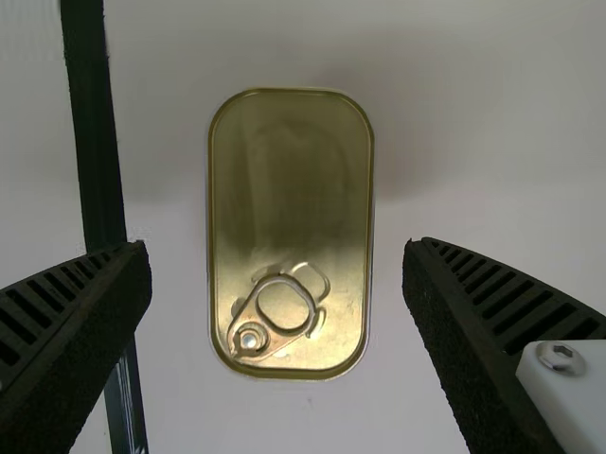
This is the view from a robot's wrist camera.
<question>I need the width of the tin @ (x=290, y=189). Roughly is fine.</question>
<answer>0.06 metres</answer>
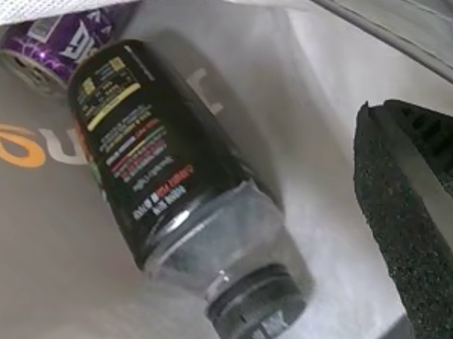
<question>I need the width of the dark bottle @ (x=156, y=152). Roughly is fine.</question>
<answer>0.06 metres</answer>
